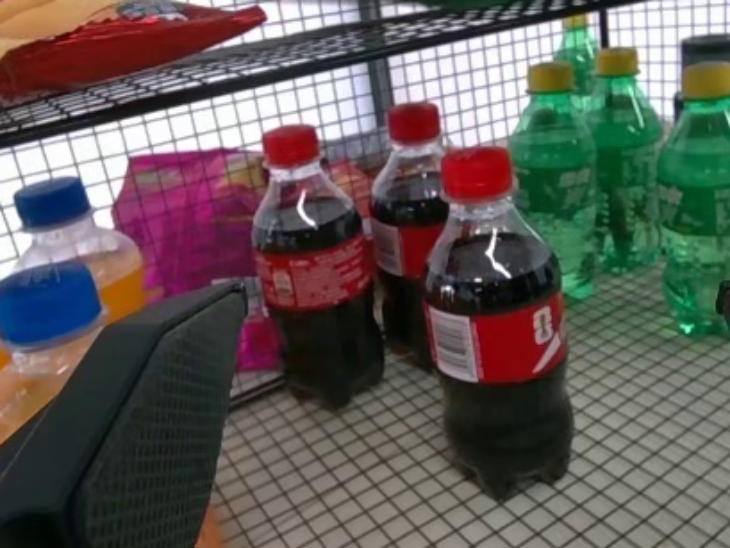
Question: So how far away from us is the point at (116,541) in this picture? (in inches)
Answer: 2.6 inches

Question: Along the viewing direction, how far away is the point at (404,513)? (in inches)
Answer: 12.4 inches

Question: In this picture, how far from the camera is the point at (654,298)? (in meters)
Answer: 0.450 meters

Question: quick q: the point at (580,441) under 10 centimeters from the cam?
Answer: no

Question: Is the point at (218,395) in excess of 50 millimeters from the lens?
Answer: yes

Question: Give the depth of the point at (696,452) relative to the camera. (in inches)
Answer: 12.4 inches

